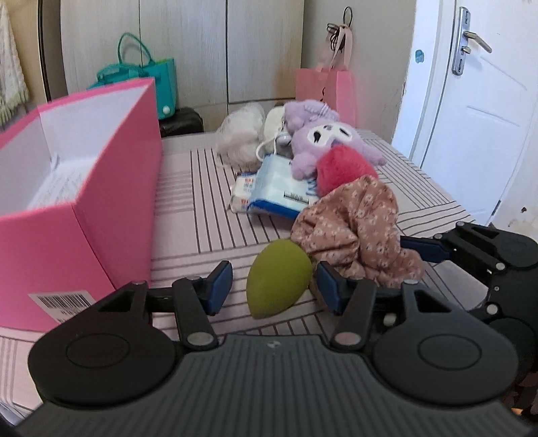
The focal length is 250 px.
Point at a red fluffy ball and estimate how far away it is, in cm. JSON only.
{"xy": [342, 164], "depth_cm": 20.0}
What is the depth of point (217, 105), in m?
1.026
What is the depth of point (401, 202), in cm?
27.8
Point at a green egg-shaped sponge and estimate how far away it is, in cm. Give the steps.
Pixel: (281, 272)
Edge pixels: (248, 306), (303, 251)
Size in the image = √((303 − 248)² + (306 − 251)²) = 78 px
True size ≈ 5.0 cm
Distance from the camera = focal length × true size ÷ size in the image = 250 × 5.0 ÷ 78 = 16.0 cm
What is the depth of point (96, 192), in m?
0.096
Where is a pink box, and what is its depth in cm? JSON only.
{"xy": [81, 161], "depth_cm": 30.2}
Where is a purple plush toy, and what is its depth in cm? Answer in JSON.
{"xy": [303, 113], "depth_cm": 26.0}
